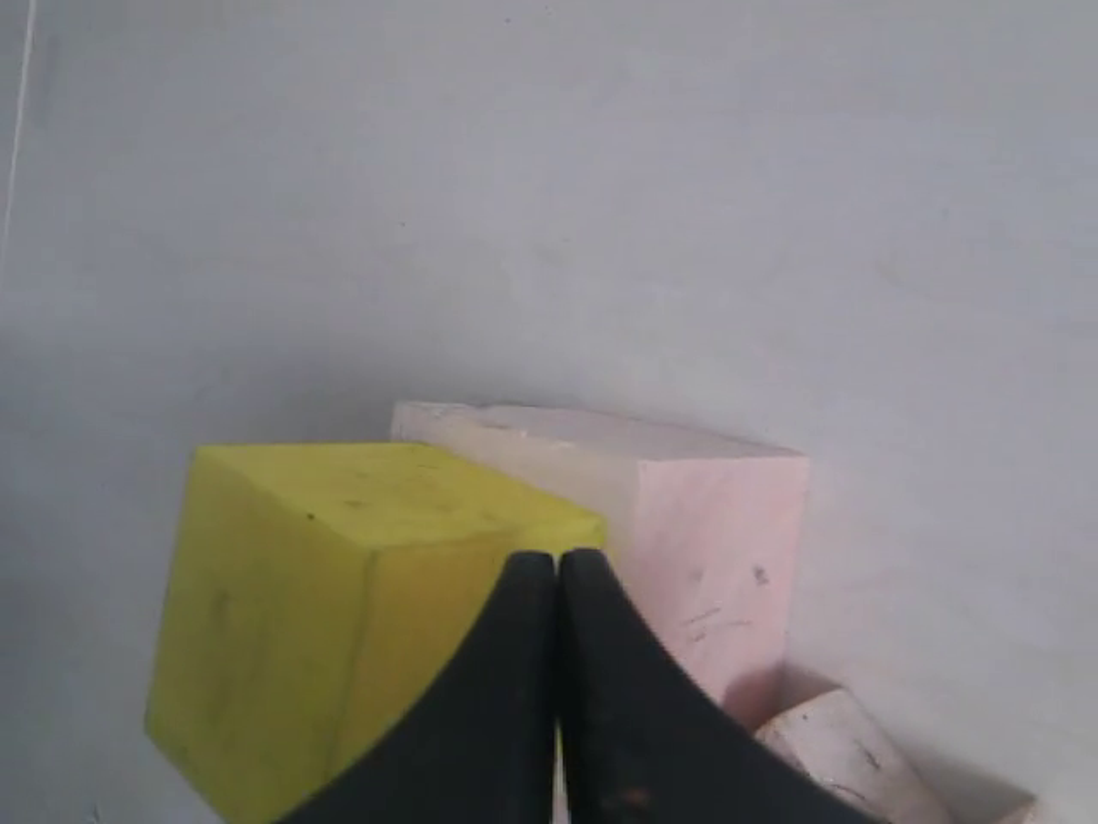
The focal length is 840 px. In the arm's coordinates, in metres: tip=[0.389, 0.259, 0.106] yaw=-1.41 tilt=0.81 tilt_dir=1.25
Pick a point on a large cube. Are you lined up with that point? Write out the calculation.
Large cube: pixel (337, 567)
Going straight down, the gripper lands at: (885, 516)
Error right in the picture ≈ -0.035 m
Error up in the picture ≈ 0.004 m
Picture right, in the arm's axes = (cos(yaw), sin(yaw)) = (cos(-1.41), sin(-1.41)) = (0.160, -0.987)
Picture up, in the arm's axes = (-sin(yaw), cos(yaw)) = (0.987, 0.160)
Move = error right * picture right + error up * picture up = -0.035 * (0.160, -0.987) + 0.004 * (0.987, 0.160) = (-0.002, 0.035) m
Goal = tip + move = (0.389, 0.259) + (-0.002, 0.035) = (0.387, 0.294) m
Length of the move = sqrt((-0.002)^2 + 0.035^2) = 0.035 m
Lined up (within 0.02 m)? 0.035 >= 0.02, so no
